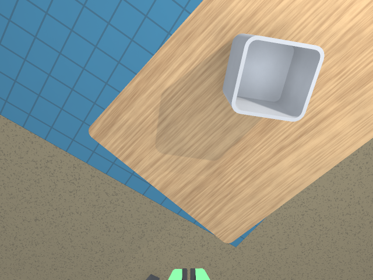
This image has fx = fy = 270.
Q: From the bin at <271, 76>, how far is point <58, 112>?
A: Around 34.8 cm
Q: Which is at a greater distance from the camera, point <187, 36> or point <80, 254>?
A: Point <80, 254>
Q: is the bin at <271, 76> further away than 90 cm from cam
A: No
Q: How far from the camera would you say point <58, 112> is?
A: Around 44.2 cm
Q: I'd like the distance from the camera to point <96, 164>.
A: Around 48.0 cm
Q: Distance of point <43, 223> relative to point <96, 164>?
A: Around 136.6 cm
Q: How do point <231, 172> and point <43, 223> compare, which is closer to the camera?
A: Point <231, 172>
